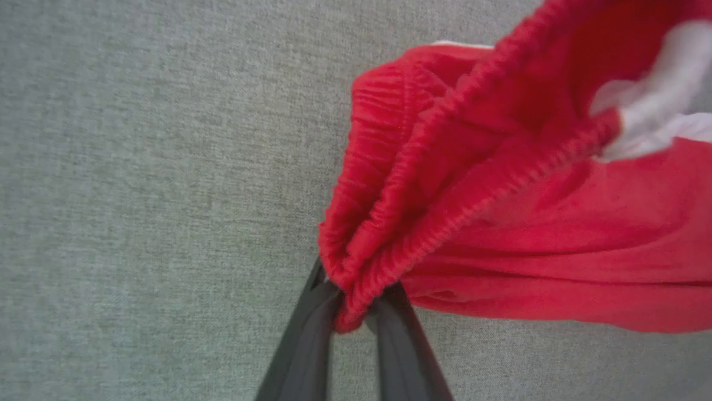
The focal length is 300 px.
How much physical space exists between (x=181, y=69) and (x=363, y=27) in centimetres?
7.6

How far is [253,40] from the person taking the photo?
0.119 m

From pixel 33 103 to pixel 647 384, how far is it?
1.207ft

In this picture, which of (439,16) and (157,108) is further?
(439,16)

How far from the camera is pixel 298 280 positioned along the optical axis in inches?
4.89

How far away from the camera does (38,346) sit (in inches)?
4.04

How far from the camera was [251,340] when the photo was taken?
0.399ft

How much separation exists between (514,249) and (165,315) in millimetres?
147

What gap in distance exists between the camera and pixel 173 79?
0.112 metres

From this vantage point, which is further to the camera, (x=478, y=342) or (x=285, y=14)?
(x=478, y=342)

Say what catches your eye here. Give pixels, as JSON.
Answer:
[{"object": "elastic waistband", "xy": [464, 188]}]

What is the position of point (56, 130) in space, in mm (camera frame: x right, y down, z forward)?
(-105, -25, 103)

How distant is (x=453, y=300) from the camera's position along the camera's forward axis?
0.135 m

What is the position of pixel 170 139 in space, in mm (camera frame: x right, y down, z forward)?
(-69, -22, 111)

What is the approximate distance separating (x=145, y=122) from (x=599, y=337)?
25.8 centimetres

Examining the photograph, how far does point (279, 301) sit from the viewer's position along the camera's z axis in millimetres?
123

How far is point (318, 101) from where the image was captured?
4.89 inches

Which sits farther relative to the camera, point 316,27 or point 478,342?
point 478,342
